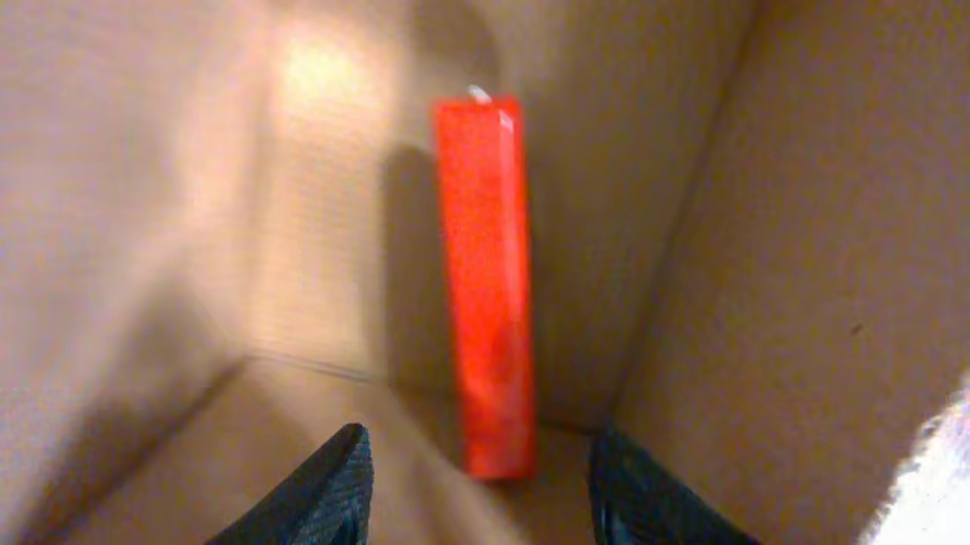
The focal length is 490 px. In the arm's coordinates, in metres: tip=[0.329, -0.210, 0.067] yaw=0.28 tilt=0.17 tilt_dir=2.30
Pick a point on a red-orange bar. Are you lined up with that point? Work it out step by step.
Red-orange bar: pixel (479, 126)
Where the gripper would land: (492, 359)
Error right in the picture: about -0.004 m
Error up in the picture: about 0.059 m
Picture right, in the arm's axes = (cos(yaw), sin(yaw)) = (cos(0.28), sin(0.28)) = (0.961, 0.276)
Picture up, in the arm's axes = (-sin(yaw), cos(yaw)) = (-0.276, 0.961)
Move = error right * picture right + error up * picture up = -0.004 * (0.961, 0.276) + 0.059 * (-0.276, 0.961) = (-0.020, 0.056) m
Target = tip + move = (0.329, -0.210) + (-0.020, 0.056) = (0.309, -0.154) m
Distance to move = sqrt((-0.020)^2 + 0.056^2) = 0.059 m
Lined up (within 0.02 m)? 0.059 >= 0.02, so no
